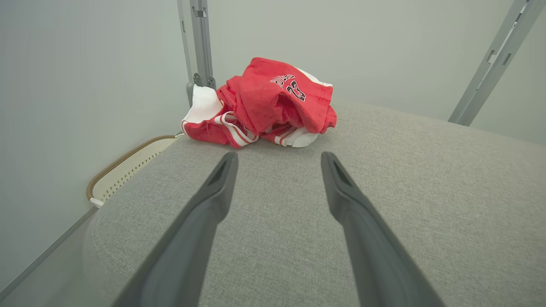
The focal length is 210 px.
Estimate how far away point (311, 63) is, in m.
0.78
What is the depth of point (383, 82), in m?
0.73
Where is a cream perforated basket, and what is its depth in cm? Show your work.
Position in the image: (120, 171)
Opposite edges: (89, 199), (161, 136)
Size in pixels = √((161 - 89)² + (199 - 136)²) = 96 px
Real size ≈ 26.9 cm
Depth = focal length × real size / size in pixels = 210 × 26.9 / 96 = 58.8 cm
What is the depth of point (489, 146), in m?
0.36
